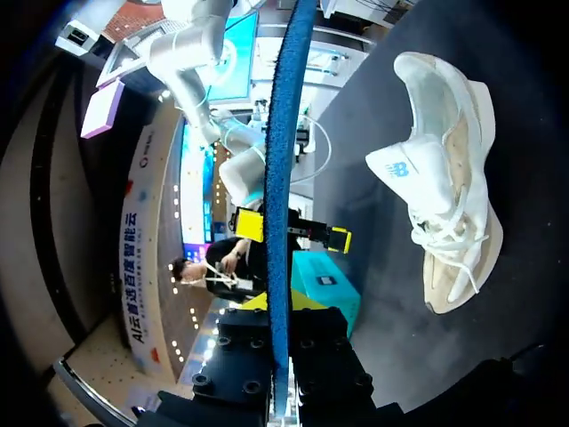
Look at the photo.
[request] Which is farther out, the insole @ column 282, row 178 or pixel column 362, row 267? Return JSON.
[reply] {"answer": "pixel column 362, row 267"}
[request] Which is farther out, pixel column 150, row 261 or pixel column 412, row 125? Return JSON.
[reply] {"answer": "pixel column 150, row 261"}
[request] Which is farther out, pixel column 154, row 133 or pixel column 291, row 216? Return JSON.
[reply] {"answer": "pixel column 154, row 133"}
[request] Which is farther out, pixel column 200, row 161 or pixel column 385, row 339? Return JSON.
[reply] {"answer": "pixel column 200, row 161"}
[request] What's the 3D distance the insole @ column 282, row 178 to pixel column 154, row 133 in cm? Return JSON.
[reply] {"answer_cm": 642.7}
